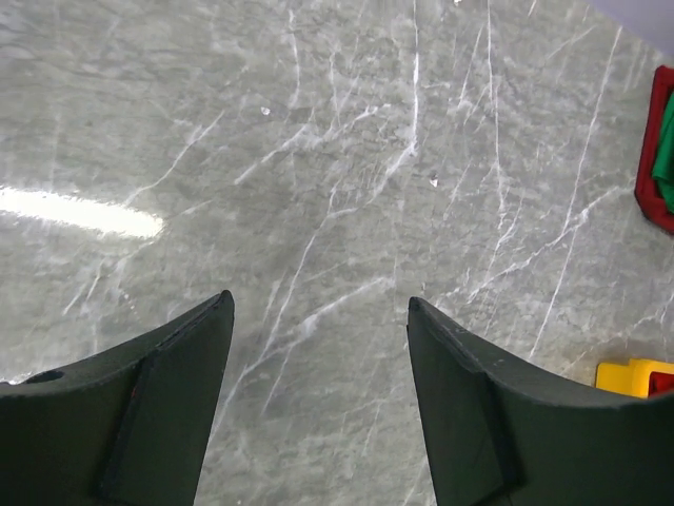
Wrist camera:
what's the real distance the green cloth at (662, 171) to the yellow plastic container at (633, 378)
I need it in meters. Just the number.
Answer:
0.275
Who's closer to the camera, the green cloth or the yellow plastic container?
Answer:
yellow plastic container
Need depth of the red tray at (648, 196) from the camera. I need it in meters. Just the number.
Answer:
0.541
